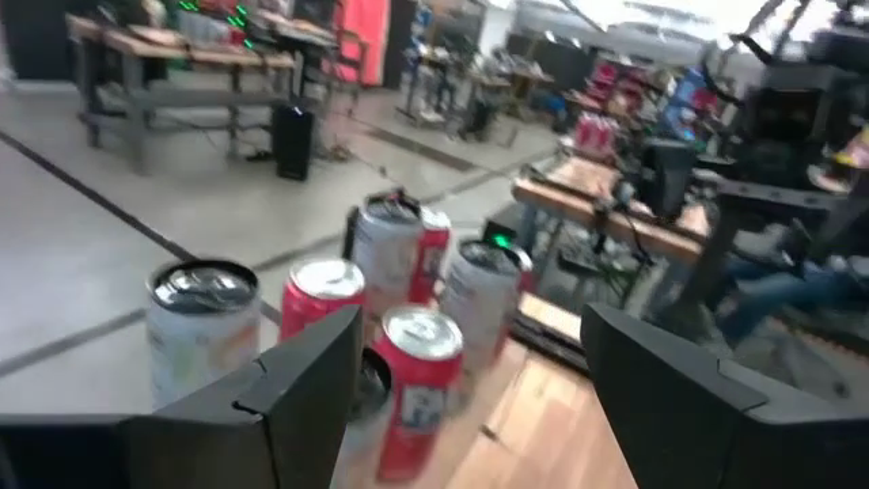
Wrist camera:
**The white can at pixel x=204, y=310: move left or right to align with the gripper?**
Right

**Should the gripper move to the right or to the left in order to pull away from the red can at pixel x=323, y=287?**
Right

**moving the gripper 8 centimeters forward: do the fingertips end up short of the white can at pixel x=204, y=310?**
Yes

